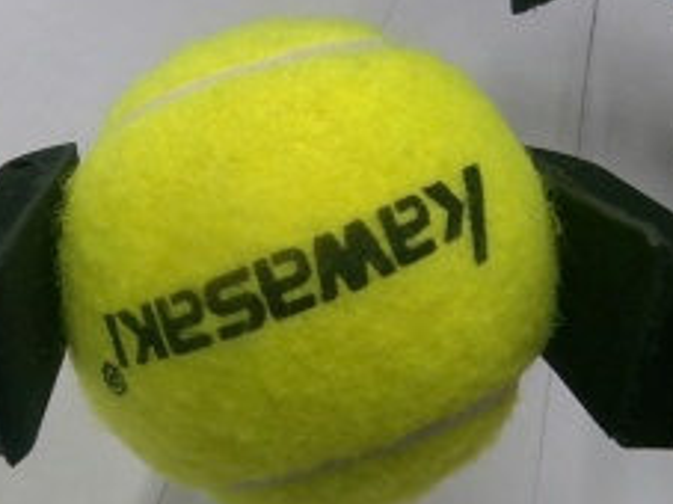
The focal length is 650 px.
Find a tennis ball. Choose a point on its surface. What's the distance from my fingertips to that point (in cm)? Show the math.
Where the fingertips would meet: at (279, 218), depth ≈ 10.8 cm
Tennis ball: at (309, 265), depth ≈ 5.6 cm
Forward = object depth − fingertip depth = 5.6 − 10.8 = -5.2 cm
Right of the fingertips ≈ 0.0 cm
Down from the fingertips ≈ 0.6 cm
Total distance = √(forward² + right² + down²) = √((-5.2)² + 0.0² + 0.6²) = 5.2 cm
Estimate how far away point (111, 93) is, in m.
0.238
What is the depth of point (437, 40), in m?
0.291
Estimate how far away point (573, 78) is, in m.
0.290
